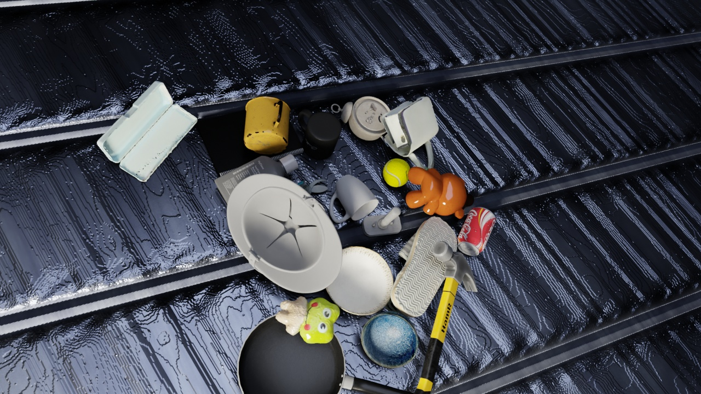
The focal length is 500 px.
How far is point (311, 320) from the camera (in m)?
0.946
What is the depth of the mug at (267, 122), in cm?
111.0
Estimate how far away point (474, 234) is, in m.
1.133
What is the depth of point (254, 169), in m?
1.069
